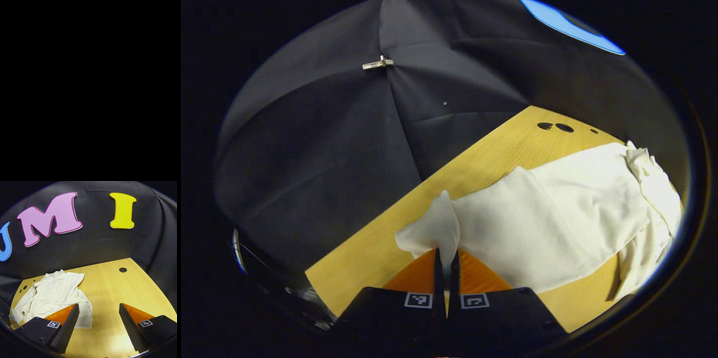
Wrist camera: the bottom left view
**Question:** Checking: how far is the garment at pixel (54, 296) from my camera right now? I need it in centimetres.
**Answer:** Approximately 40.6 cm.

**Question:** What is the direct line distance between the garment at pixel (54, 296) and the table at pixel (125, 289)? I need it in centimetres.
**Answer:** Best guess: 39.6 cm.

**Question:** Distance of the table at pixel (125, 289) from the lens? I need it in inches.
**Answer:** 14.0 in or so.

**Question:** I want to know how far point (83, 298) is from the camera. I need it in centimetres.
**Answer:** Approximately 36.2 cm.

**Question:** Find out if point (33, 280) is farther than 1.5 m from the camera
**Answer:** no

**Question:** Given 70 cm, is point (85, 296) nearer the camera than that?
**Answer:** yes

